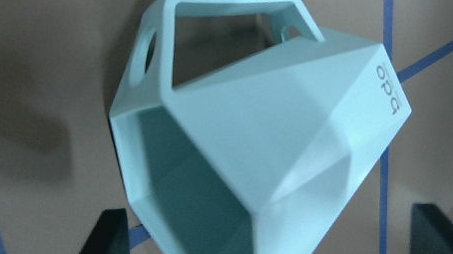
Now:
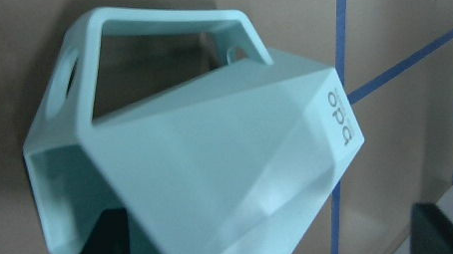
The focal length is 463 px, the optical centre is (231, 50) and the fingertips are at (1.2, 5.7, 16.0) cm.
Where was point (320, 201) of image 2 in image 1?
[369, 165]
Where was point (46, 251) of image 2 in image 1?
[127, 203]
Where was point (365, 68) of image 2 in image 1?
[414, 48]
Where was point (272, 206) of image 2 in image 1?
[325, 163]
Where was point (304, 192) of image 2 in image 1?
[354, 154]
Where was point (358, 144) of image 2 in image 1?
[406, 114]
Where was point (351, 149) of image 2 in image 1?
[399, 119]
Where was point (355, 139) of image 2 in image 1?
[403, 110]
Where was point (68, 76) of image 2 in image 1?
[146, 52]
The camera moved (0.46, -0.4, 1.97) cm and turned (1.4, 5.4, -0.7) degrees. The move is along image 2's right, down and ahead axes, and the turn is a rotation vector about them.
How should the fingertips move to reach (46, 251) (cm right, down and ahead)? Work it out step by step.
Same point in image 1: (127, 203)
Lens distortion: small
With the camera's turn undone = (127, 203) rotated by (-1.4, -5.4, 0.7) degrees = (77, 218)
Parallax in y = 218 - 251 = -33 px
Pixels from centre = 218 - 50 = 168 px
Depth = (focal length × move down - pixels from centre × move ahead) / parallax = (463 × (-0.4) - 168 × 1.97) / (-33) = (-185.2 - 330.96) / (-33) = -516.16 / (-33) = 15.6 cm
Right of the camera = (x - centre x) × depth / focal length = (46 - 231) × 15.6 / 463 = -6.2 cm
Down from the camera = (y - centre y) × depth / focal length = (251 - 50) × 15.6 / 463 = 6.8 cm
From the fingertips = (right, down, depth) - fingertips = (-6.2, 6.8, 15.6) - (1.2, 5.7, 16.0) = (-7.4, 1.1, -0.4) cm
Between the fingers? no
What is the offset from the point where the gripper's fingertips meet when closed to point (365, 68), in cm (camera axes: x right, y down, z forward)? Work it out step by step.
Same point in image 1: (414, 48)
Lens distortion: small
With the camera's turn undone = (414, 48) rotated by (-1.4, -5.4, 0.7) degrees = (365, 61)
Parallax in y = 61 - 68 = -7 px, too small to triangulate
Estimated depth ≈ 31.3 cm
Right of the camera = (x - centre x) × depth / focal length = (365 - 231) × 31.3 / 463 = 9.1 cm
Down from the camera = (y - centre y) × depth / focal length = (68 - 50) × 31.3 / 463 = 1.2 cm
From the fingertips = (right, down, depth) - fingertips = (9.1, 1.2, 31.3) - (1.2, 5.7, 16.0) = (7.9, -4.5, 15.3) cm
Between the fingers? no
